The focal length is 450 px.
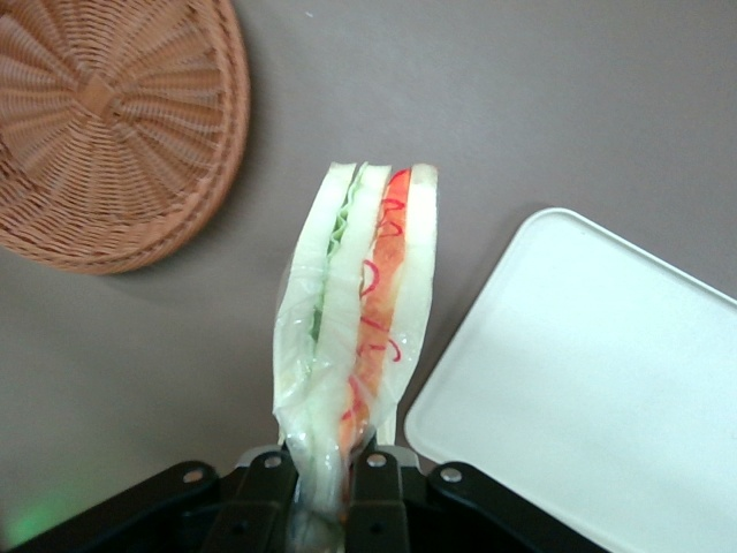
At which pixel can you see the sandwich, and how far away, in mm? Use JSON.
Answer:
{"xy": [364, 324], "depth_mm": 133}

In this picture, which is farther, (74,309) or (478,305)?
(74,309)

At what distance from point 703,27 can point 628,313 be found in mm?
235

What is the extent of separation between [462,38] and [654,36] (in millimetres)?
151

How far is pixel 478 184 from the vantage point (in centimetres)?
38.8

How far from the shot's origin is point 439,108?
0.378 meters

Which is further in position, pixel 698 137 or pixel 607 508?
pixel 607 508

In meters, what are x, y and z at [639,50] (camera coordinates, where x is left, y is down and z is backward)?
(-0.215, -0.186, -0.356)

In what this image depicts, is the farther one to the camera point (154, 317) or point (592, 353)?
point (154, 317)

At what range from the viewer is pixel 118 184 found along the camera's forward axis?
15.74 inches

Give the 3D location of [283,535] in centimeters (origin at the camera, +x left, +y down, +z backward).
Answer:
(1.9, 5.3, -9.4)

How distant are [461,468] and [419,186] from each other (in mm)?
91

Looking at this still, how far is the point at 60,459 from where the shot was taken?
1.581ft

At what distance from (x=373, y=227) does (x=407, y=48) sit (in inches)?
11.24

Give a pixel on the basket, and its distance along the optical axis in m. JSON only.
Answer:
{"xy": [104, 128], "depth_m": 0.390}

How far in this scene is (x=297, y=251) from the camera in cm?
14.4

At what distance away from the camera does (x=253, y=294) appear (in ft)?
1.393

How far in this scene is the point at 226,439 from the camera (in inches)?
18.14

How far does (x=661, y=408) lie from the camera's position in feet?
1.362

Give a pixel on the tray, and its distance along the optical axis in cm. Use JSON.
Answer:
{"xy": [599, 393], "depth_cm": 41.6}
